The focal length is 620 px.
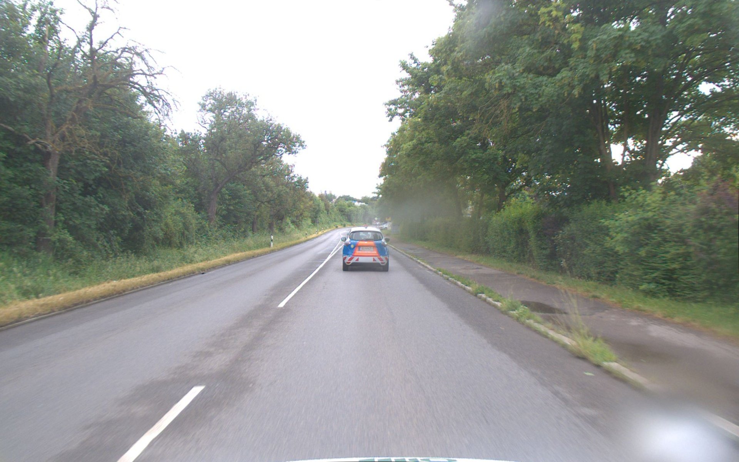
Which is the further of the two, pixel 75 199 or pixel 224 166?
pixel 224 166

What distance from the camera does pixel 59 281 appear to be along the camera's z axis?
1611 centimetres

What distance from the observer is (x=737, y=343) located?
792 cm

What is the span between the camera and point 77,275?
67.6 feet

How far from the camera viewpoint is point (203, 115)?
44.2m

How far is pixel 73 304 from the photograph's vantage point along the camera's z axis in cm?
1255

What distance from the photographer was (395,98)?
145 feet

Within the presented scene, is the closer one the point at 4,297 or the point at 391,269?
the point at 4,297

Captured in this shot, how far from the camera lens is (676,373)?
6439 millimetres

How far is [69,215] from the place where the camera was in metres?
20.8

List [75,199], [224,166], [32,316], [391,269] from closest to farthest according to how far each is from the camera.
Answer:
[32,316], [75,199], [391,269], [224,166]

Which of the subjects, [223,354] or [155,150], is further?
[155,150]

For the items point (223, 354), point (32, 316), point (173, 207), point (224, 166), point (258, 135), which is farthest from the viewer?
point (224, 166)

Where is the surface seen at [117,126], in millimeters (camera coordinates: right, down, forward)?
(-9724, -3633, 23463)

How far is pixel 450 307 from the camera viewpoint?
12.3 metres

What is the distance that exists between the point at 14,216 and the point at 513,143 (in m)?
15.6

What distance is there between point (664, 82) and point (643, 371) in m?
13.5

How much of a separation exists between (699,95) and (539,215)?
605 cm

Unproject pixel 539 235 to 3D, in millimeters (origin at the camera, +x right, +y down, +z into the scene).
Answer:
(5798, 273, 22064)

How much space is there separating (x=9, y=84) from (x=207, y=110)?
2542 cm

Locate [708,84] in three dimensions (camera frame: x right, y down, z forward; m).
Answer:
(10.70, -4.39, 20.00)

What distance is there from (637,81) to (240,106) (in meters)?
30.7

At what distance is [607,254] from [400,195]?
4700 centimetres
